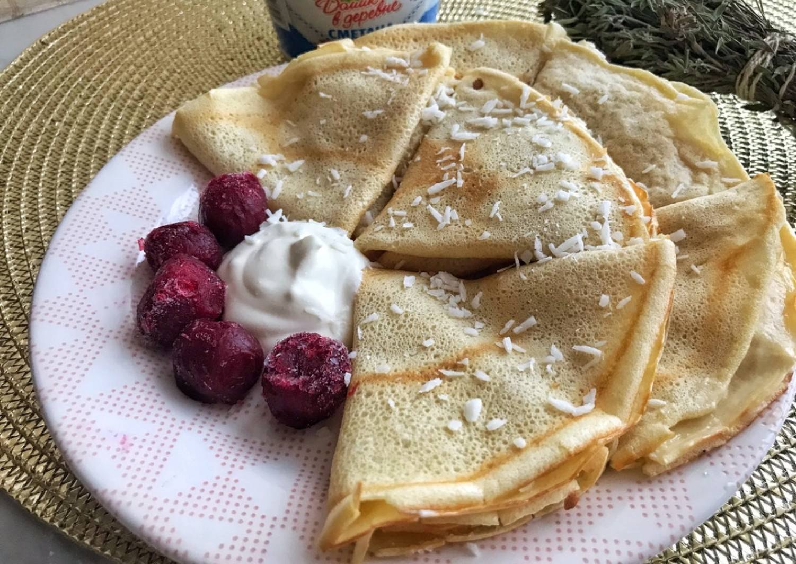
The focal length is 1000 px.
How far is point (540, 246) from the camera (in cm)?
24.6
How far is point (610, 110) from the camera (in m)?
0.282
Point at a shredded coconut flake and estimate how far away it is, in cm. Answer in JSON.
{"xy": [572, 408], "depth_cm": 22.0}
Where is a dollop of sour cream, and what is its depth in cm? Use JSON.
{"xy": [293, 282], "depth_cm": 25.4}
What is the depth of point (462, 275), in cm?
26.4
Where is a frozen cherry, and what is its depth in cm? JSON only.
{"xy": [305, 378], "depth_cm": 23.4}
